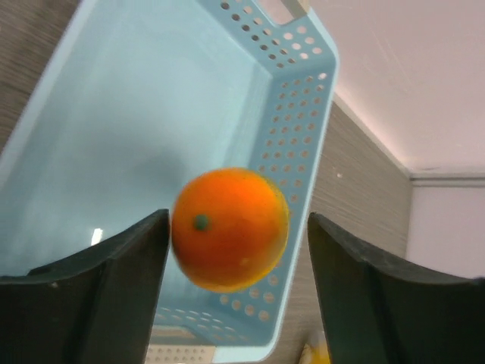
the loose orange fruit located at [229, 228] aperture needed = 5.6 cm
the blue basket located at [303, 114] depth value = 30.2 cm
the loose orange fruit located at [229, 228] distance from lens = 12.9 cm
